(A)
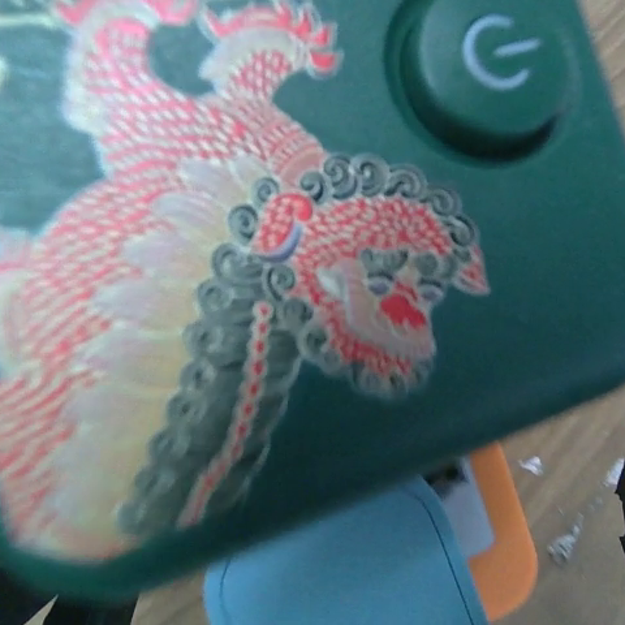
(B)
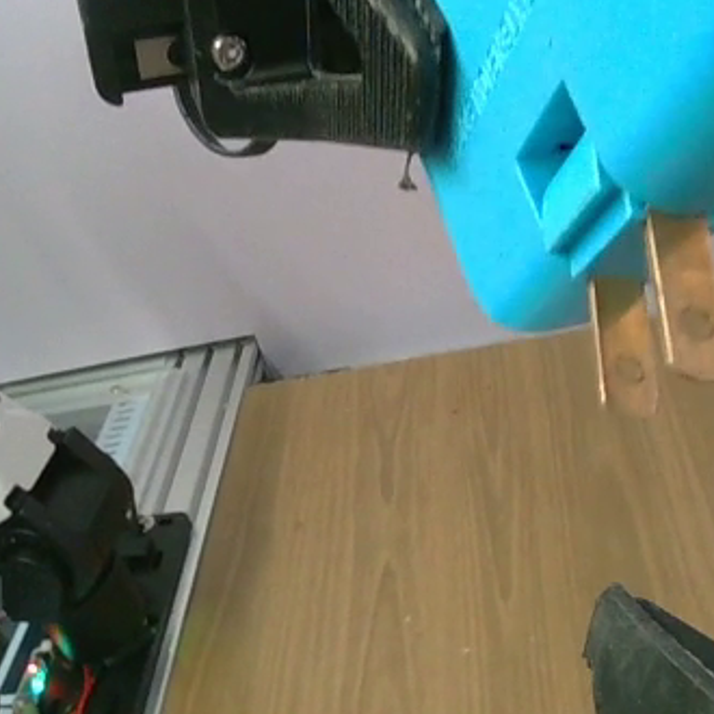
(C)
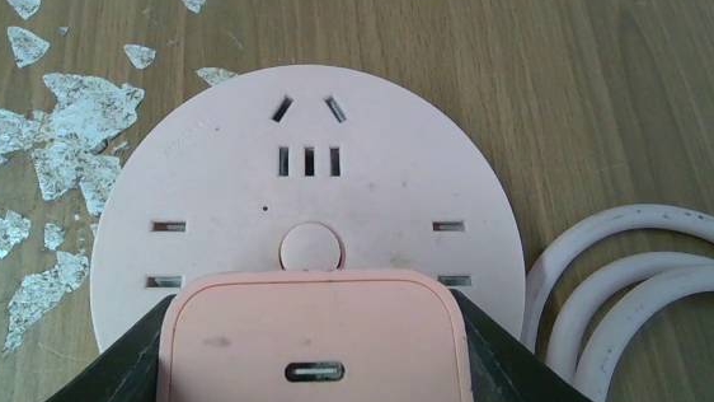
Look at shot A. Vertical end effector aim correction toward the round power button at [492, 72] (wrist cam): Up
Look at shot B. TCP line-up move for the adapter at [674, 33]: Right 3.2 cm; up 6.5 cm
